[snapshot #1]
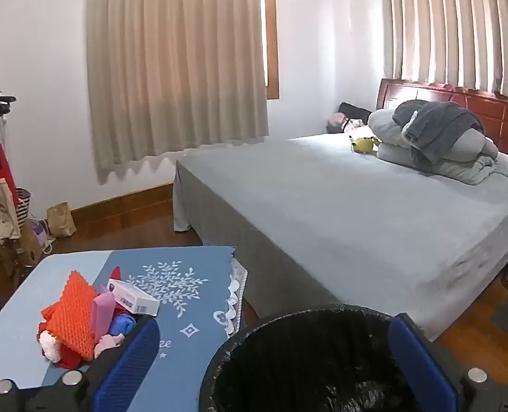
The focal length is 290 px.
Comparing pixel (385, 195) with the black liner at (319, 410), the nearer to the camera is the black liner at (319, 410).
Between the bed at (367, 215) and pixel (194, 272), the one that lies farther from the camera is the bed at (367, 215).
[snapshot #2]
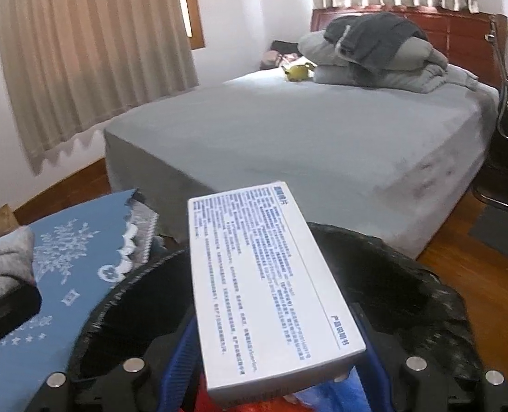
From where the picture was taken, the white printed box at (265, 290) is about 10.0 cm away.
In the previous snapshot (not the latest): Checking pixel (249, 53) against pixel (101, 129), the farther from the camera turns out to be pixel (249, 53).
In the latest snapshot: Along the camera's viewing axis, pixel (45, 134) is 162.8 cm out.
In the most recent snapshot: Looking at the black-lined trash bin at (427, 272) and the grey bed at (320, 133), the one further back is the grey bed.
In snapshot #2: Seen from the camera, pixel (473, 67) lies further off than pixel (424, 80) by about 28.0 cm.
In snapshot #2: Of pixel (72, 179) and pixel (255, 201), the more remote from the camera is pixel (72, 179).
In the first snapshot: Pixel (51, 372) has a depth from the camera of 32.2 cm.
